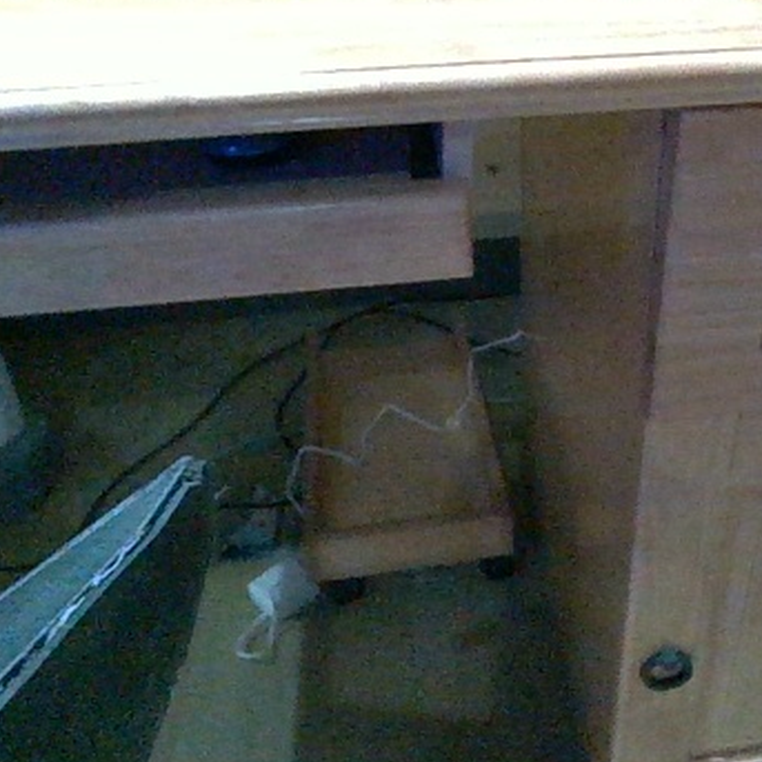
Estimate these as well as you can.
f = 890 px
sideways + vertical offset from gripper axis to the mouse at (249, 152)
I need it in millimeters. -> 136 millimeters to the left, 82 millimeters down
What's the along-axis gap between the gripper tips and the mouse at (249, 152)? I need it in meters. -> 0.325 meters
